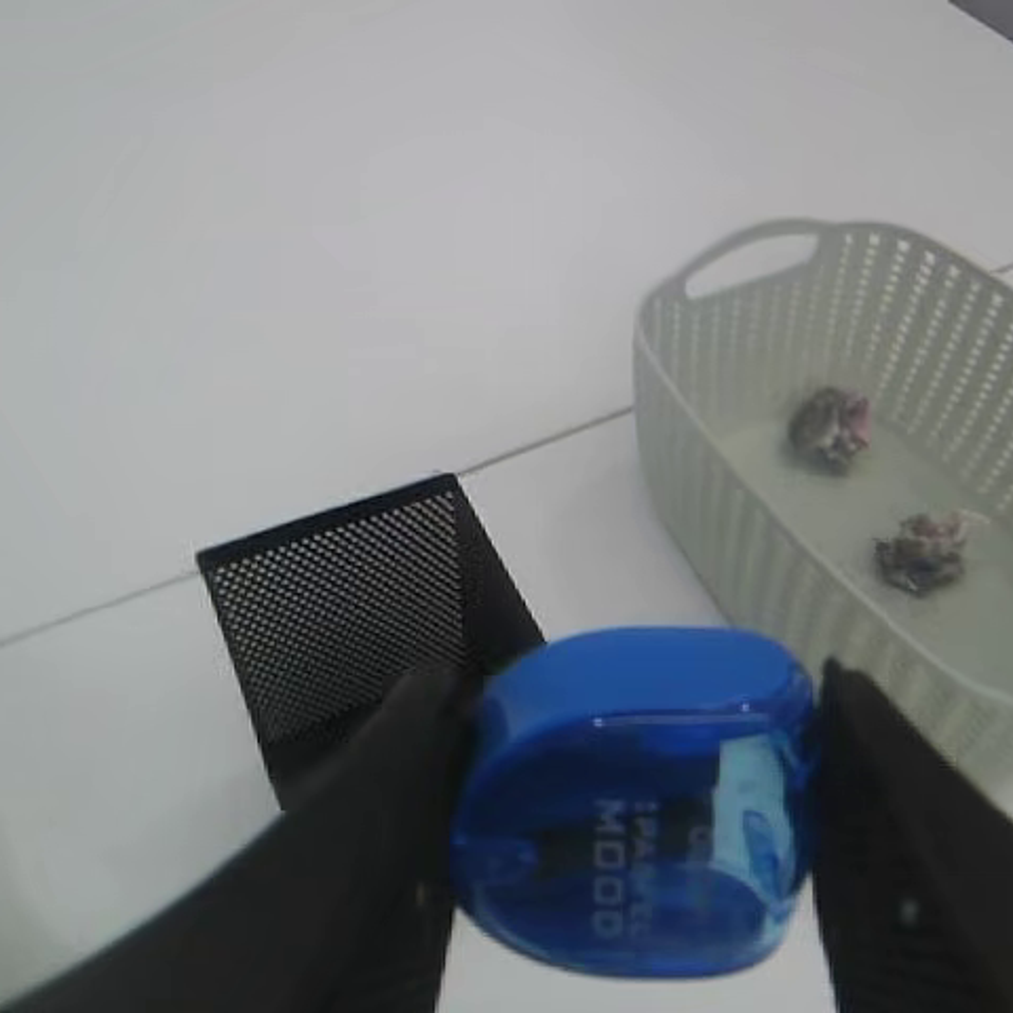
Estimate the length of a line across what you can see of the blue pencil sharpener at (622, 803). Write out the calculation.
True size ≈ 3.4 cm
Opposite edges: (459, 803), (803, 803)
Size in pixels = 803 - 459 = 344 px
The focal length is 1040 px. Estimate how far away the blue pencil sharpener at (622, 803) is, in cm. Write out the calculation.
Distance from the camera = focal length × true size / size in pixels = 1040 × 3.4 / 344 = 10.3 cm
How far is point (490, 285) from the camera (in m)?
0.53
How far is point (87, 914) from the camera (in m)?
0.31
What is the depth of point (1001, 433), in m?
0.43
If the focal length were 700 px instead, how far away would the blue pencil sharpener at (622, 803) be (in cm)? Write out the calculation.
Distance from the camera = focal length × true size / size in pixels = 700 × 3.4 / 344 = 6.9 cm
